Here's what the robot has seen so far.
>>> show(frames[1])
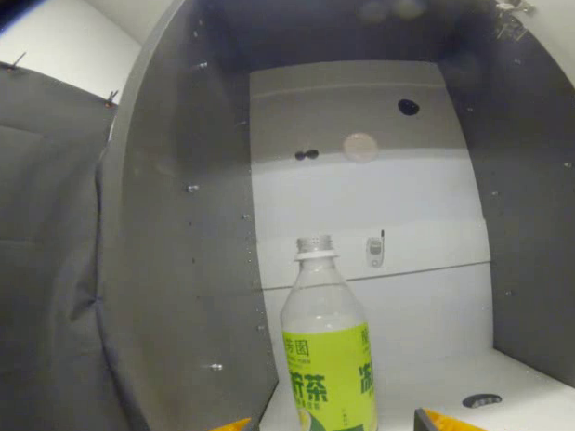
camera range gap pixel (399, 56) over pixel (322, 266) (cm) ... 28.3
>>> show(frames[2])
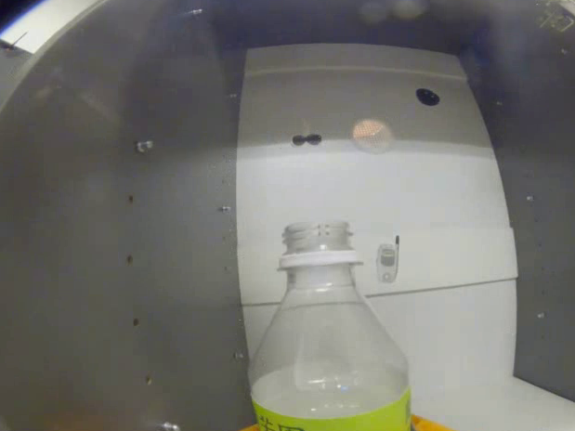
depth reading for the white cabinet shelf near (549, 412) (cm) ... 15.0
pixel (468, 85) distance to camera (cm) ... 40.3
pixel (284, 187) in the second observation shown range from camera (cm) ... 38.4
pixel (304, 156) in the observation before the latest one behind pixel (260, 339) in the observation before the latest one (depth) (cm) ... 11.5
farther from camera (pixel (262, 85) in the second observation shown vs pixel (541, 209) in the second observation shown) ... pixel (262, 85) in the second observation shown
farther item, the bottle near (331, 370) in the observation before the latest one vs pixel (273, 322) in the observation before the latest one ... pixel (273, 322) in the observation before the latest one
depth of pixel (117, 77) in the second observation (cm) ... 12.2
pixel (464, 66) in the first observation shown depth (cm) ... 38.2
